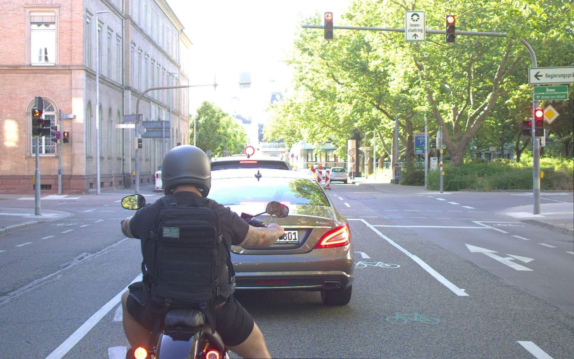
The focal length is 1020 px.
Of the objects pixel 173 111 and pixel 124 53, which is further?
pixel 173 111

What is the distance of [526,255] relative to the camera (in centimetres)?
1720

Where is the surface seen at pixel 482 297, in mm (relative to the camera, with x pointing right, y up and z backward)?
(2252, -1381, -11683)

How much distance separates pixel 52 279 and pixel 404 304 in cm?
514

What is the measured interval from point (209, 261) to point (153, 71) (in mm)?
63613

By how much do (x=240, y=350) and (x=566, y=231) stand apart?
66.7 ft

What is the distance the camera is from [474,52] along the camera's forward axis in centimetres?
5195

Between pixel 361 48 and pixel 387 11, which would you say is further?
pixel 361 48

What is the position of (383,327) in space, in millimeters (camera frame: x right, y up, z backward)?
(914, -1402, -9542)

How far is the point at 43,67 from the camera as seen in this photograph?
158 ft

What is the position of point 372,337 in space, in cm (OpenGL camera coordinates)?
(76, -140, -893)

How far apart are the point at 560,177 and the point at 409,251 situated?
119ft

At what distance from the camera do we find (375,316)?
401 inches

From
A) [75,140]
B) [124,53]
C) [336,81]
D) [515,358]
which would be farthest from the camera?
[336,81]

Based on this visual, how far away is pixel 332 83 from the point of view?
77812 millimetres

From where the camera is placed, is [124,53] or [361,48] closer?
[124,53]

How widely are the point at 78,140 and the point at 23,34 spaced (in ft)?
18.5

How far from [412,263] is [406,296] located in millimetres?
3798

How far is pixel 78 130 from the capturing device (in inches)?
1897

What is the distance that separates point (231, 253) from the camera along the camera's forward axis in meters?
5.05

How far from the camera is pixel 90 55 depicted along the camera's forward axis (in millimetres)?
48230

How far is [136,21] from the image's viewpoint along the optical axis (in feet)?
199

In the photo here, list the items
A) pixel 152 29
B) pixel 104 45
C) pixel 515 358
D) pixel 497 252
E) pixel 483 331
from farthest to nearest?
pixel 152 29 > pixel 104 45 > pixel 497 252 > pixel 483 331 > pixel 515 358
